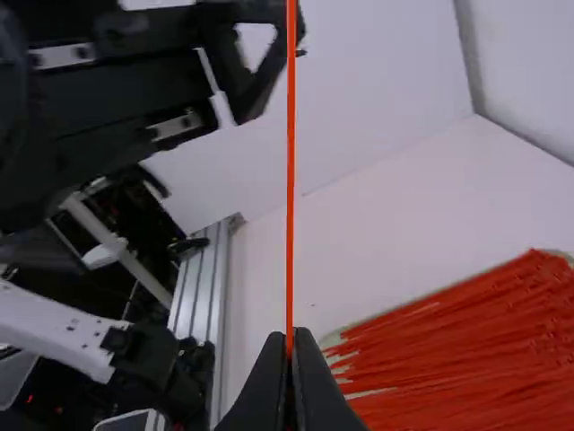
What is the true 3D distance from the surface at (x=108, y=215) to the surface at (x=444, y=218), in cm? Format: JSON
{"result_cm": 168.4}

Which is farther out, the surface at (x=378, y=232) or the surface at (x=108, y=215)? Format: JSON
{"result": "surface at (x=108, y=215)"}

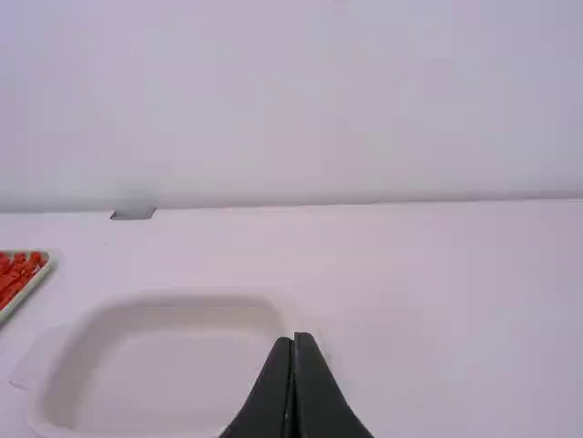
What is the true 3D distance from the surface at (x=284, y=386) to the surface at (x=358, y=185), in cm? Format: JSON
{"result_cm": 54.3}

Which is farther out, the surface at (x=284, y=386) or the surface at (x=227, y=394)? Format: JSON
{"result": "surface at (x=227, y=394)"}

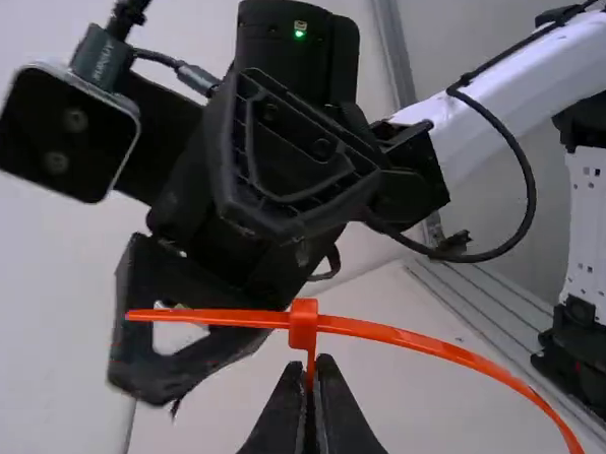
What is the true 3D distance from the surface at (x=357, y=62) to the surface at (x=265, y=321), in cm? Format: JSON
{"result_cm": 19.9}

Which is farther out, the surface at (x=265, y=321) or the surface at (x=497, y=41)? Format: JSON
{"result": "surface at (x=497, y=41)"}

